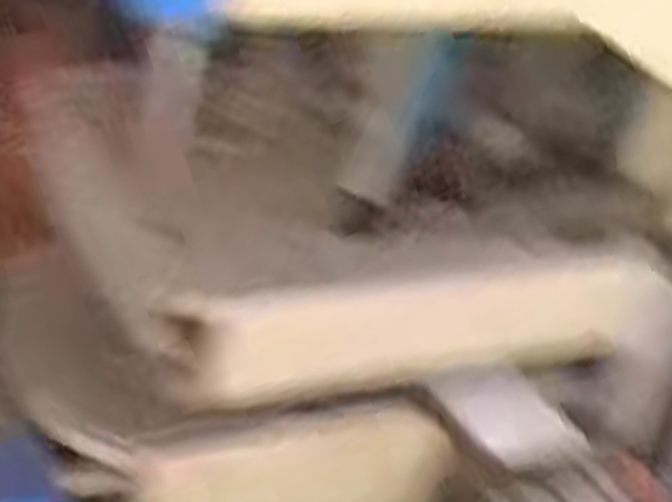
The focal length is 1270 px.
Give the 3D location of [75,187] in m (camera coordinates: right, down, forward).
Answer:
(-0.244, -0.059, 1.206)

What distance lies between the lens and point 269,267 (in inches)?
44.66

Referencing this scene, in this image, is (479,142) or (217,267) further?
(217,267)

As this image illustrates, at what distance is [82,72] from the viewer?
1059 millimetres

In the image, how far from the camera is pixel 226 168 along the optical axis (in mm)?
1066

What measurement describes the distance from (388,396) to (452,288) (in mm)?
98

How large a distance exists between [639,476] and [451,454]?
0.495 ft

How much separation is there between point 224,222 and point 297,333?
0.23 m

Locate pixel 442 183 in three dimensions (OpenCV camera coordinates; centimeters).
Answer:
(8.4, -5.2, 101.2)

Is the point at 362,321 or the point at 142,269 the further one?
the point at 142,269

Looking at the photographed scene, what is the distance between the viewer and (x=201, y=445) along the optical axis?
37.74 inches

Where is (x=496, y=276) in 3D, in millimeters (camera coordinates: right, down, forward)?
(122, 20, 966)

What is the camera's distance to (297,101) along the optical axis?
0.98 metres

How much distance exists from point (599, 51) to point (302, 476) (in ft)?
1.33

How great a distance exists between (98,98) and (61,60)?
43 mm

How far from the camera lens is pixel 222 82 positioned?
3.188 feet

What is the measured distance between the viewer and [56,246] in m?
1.27

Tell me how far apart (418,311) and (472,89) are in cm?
17.5

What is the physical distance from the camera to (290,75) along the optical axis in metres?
0.96

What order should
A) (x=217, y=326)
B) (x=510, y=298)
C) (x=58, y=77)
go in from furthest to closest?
(x=58, y=77) > (x=510, y=298) > (x=217, y=326)

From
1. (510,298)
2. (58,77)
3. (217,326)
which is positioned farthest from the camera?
(58,77)

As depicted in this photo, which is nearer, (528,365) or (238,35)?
(238,35)

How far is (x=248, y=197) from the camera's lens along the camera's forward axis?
108.9cm
